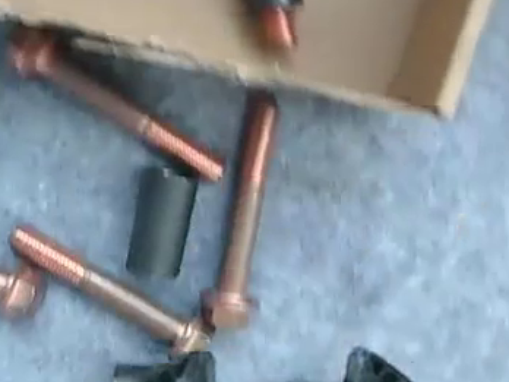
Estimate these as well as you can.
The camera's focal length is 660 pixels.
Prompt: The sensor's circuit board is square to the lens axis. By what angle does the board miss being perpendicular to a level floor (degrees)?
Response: 82 deg

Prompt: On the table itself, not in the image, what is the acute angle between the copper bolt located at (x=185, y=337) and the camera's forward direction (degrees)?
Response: 64 deg

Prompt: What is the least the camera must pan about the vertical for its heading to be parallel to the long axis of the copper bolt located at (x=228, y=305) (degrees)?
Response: 6 deg

